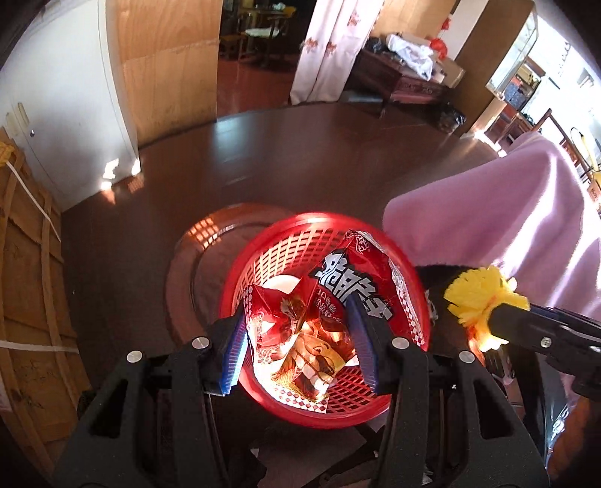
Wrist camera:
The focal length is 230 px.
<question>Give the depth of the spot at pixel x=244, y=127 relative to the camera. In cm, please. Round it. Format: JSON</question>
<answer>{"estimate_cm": 119}</answer>
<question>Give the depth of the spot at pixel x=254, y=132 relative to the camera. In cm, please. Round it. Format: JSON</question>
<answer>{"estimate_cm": 118}</answer>
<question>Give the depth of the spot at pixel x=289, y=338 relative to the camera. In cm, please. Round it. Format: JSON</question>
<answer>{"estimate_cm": 10}</answer>
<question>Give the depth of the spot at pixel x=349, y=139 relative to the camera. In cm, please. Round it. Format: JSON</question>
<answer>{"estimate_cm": 128}</answer>
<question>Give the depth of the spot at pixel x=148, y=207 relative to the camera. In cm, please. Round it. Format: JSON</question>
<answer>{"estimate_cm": 77}</answer>
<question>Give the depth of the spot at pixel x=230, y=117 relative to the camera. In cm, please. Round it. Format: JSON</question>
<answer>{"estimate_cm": 130}</answer>
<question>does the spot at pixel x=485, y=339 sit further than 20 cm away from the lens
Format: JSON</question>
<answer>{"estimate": false}</answer>
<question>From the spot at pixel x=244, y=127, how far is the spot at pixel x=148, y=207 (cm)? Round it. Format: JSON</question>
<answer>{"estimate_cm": 72}</answer>
